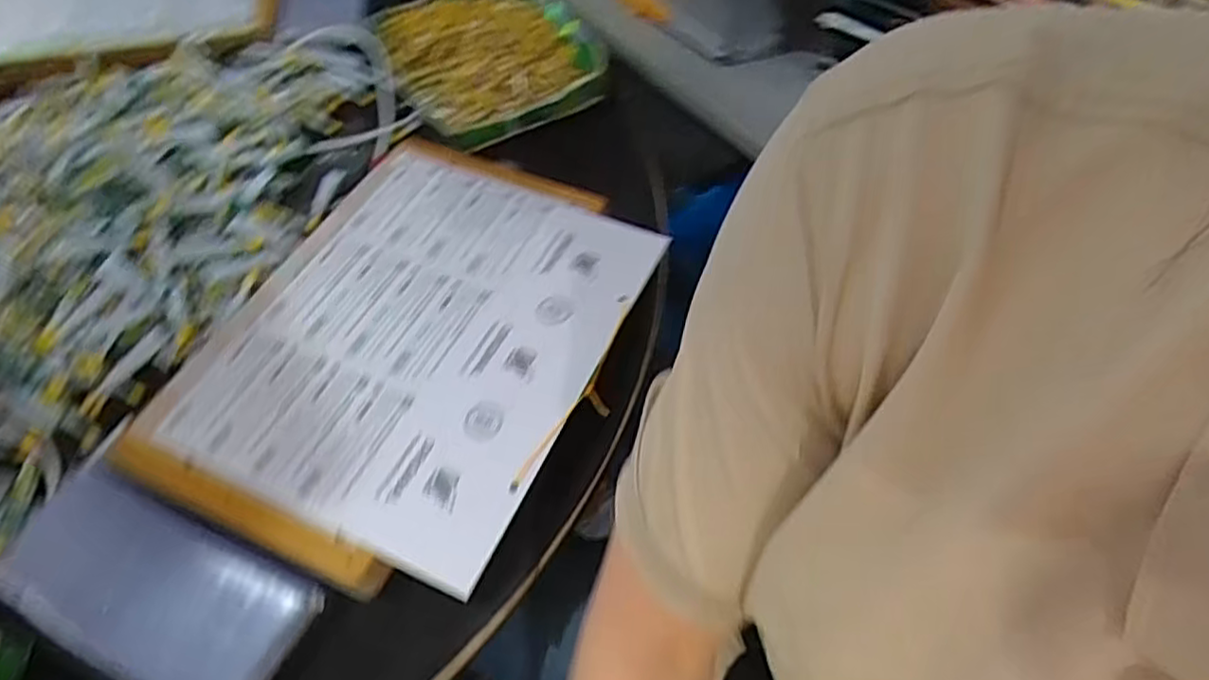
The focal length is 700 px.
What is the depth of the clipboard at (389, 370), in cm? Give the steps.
Edge pixels: (502, 164), (268, 551)
Real size ≈ 35.0 cm
Size in pixels = √((502 − 268)² + (551 − 164)²) = 452 px
Depth = focal length × real size / size in pixels = 700 × 35.0 / 452 = 54.2 cm
